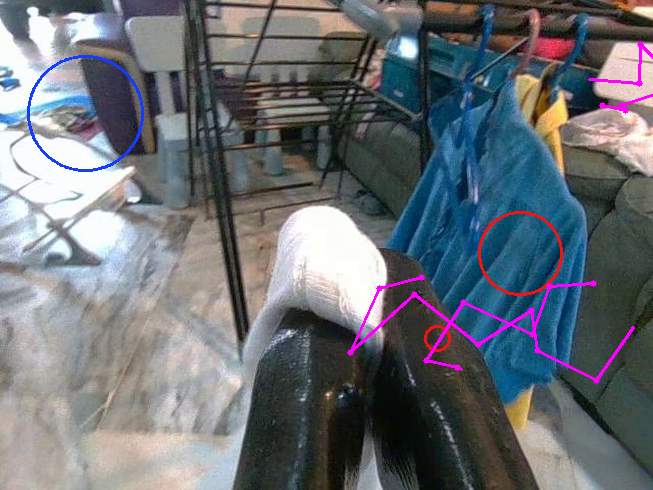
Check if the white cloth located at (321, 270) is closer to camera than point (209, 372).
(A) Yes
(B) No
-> (A) Yes
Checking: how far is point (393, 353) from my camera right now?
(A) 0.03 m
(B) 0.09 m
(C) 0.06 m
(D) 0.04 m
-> (C) 0.06 m
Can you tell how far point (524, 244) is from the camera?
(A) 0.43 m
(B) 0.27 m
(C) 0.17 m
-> (A) 0.43 m
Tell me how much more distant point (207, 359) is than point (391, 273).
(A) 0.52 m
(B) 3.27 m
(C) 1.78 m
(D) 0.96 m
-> (D) 0.96 m
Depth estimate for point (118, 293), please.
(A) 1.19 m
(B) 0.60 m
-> (A) 1.19 m
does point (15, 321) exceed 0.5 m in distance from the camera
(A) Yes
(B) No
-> (A) Yes
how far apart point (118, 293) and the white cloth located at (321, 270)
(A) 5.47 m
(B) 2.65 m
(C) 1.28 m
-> (C) 1.28 m
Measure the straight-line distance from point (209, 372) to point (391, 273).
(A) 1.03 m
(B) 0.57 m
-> (A) 1.03 m
